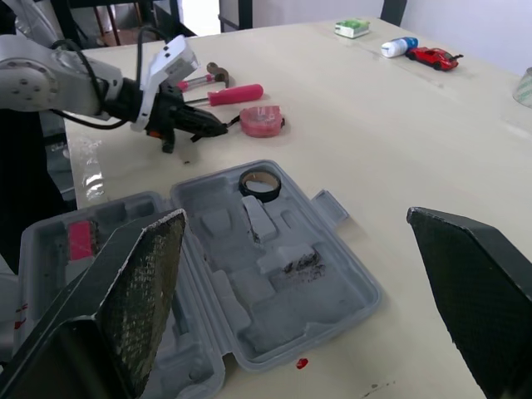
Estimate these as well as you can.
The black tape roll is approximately 2 inches in width.
